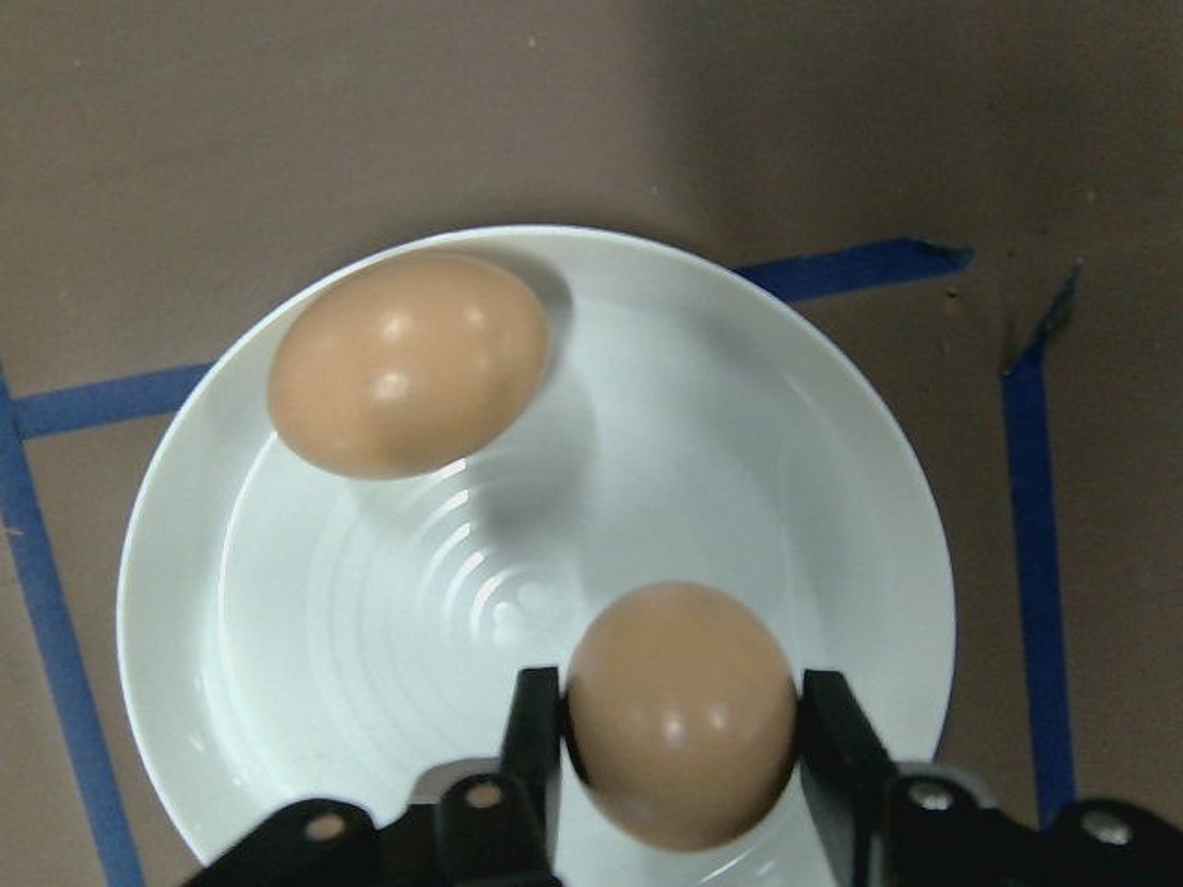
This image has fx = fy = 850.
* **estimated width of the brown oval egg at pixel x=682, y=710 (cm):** 4
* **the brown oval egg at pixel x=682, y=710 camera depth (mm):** 128
